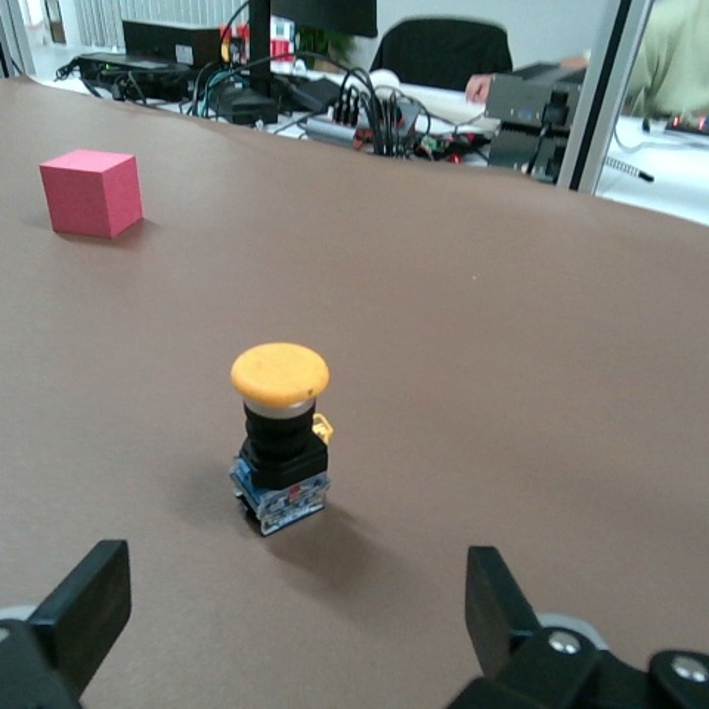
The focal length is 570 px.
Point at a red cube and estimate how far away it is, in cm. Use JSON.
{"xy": [92, 188], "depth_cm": 48.3}
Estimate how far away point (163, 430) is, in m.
0.30
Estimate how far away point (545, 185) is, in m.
0.71
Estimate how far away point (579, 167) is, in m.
0.63
